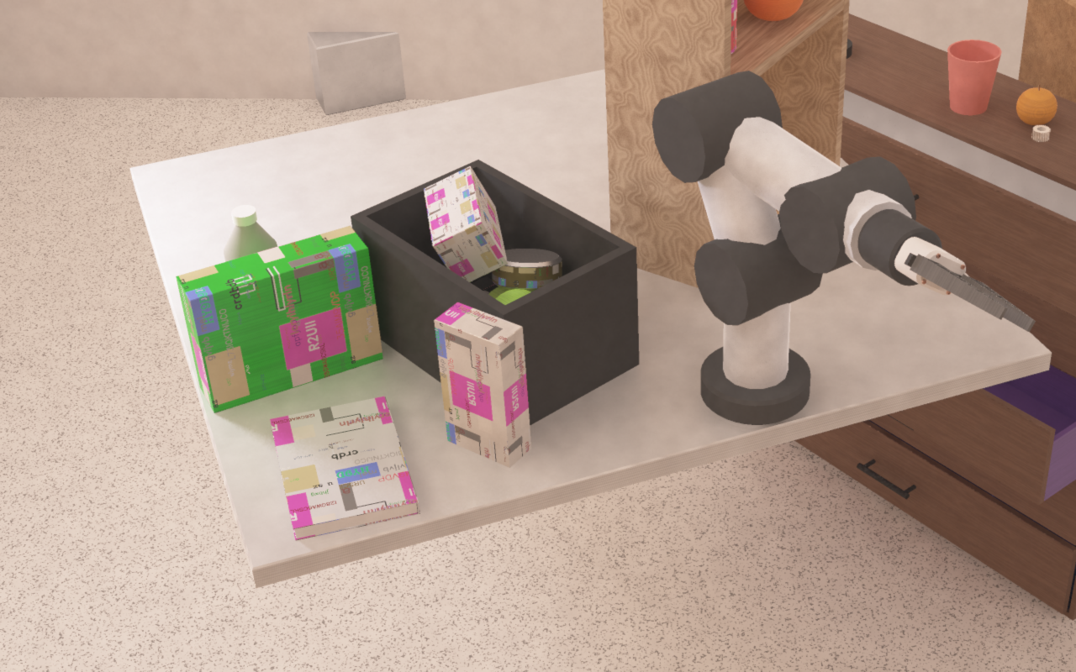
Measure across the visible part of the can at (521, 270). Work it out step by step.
Physical span ~ 8.0 cm
Edge pixels: (495, 270), (561, 270)
Apparent span = 561 - 495 = 66 px
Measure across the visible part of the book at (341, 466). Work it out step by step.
Physical span ~ 13.9 cm
Edge pixels: (282, 479), (403, 454)
Apparent span = sqrt((403 - 282)**2 + (479 - 454)**2) = 124 px
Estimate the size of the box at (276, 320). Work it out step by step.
Physical span ~ 22.7 cm
Edge pixels: (191, 345), (373, 292)
Apparent span = sqrt((373 - 191)**2 + (345 - 292)**2) = 190 px
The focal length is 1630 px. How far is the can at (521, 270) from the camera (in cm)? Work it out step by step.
Depth = focal length * physical span / apparent span = 1630 * 8.0 / 66 = 197.6 cm
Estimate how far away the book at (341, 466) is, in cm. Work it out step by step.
Depth = focal length * physical span / apparent span = 1630 * 13.9 / 124 = 182.7 cm
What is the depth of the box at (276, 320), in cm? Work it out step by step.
Depth = focal length * physical span / apparent span = 1630 * 22.7 / 190 = 194.7 cm
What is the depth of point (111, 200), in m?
4.094
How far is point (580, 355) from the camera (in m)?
1.917
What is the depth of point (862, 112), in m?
2.847
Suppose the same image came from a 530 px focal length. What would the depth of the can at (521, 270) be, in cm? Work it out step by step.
Depth = focal length * physical span / apparent span = 530 * 8.0 / 66 = 64.2 cm
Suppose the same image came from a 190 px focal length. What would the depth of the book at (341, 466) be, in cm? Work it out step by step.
Depth = focal length * physical span / apparent span = 190 * 13.9 / 124 = 21.3 cm
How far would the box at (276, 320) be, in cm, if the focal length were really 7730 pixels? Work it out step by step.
Depth = focal length * physical span / apparent span = 7730 * 22.7 / 190 = 923.5 cm
